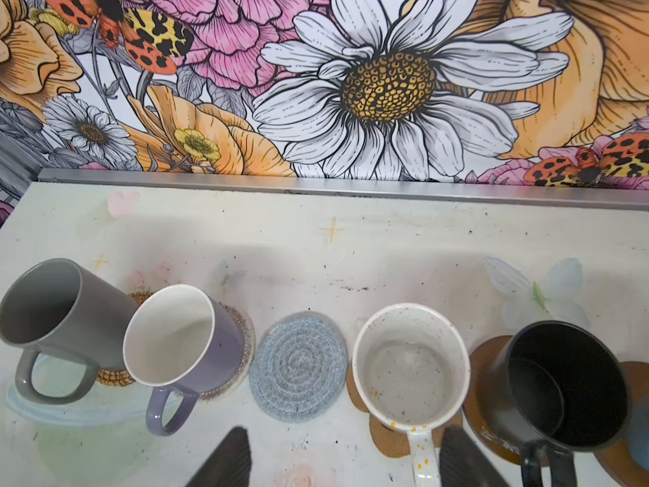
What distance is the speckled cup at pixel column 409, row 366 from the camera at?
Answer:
34.2cm
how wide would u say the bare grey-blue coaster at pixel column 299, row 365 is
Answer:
10.5cm
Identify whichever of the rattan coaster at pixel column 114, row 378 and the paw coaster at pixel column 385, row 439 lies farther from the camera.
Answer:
the rattan coaster
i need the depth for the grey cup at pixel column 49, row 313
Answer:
34.8cm
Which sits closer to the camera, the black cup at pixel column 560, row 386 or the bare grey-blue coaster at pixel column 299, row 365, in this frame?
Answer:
the black cup
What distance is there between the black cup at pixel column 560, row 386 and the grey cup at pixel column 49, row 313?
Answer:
50.8cm
